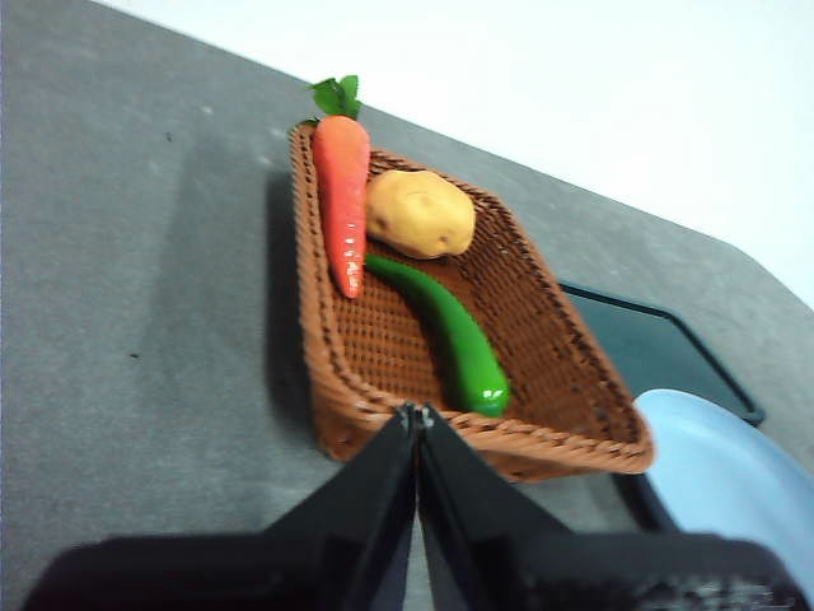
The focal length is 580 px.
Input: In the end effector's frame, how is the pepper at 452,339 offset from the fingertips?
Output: The hand-frame displacement from the fingertips to the pepper at 452,339 is 2.1 cm right, 6.6 cm down and 19.8 cm forward.
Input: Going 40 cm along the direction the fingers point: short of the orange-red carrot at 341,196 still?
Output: no
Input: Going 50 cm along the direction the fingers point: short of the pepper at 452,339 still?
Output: no
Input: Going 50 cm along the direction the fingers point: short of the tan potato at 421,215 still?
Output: no
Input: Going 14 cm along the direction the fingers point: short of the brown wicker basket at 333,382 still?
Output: no
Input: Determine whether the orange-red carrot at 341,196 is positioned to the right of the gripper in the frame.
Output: no
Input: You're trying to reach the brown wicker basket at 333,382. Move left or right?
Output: The brown wicker basket at 333,382 is positioned to the gripper's left.
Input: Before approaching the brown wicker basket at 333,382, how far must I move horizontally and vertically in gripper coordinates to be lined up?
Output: The alignment correction needed for the brown wicker basket at 333,382 in the gripper's own frame is 3.3 cm left and 3.7 cm down.
